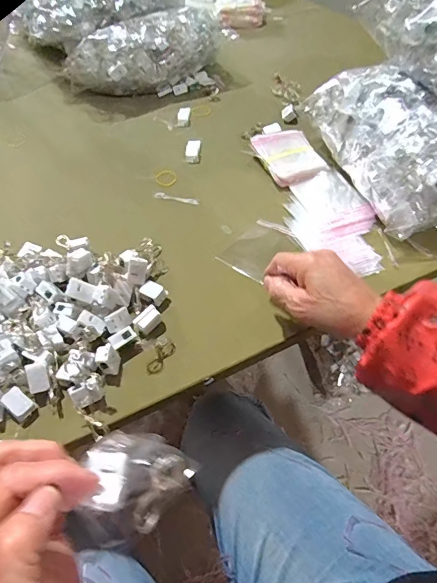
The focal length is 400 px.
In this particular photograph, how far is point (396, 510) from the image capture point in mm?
764

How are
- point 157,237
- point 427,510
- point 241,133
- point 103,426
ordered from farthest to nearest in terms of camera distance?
point 427,510, point 241,133, point 157,237, point 103,426

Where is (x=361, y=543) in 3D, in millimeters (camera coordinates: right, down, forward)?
(133, 233, 359)

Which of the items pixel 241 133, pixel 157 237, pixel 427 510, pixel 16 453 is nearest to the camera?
pixel 16 453

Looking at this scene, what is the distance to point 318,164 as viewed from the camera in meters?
0.56

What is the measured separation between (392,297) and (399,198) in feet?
0.56

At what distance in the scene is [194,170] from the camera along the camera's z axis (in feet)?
1.94

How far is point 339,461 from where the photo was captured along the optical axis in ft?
2.72

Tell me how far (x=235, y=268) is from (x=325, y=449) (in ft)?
1.89

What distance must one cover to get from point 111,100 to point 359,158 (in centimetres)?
49.2

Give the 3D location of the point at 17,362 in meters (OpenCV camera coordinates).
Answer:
(-0.191, 0.067, 0.374)

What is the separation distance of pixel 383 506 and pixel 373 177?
0.65 meters

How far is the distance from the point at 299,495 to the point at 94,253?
350mm

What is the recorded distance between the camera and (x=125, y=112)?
722 mm

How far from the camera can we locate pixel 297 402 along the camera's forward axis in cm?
92.9

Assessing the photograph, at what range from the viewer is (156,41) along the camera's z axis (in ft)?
2.29

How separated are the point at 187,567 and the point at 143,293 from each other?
1.962 feet

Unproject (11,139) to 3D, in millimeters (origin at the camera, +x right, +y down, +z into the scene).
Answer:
(-348, -254, 679)

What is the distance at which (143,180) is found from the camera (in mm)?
578

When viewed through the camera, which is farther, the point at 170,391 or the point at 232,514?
the point at 232,514

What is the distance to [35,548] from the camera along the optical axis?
151mm

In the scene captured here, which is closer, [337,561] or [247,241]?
[337,561]
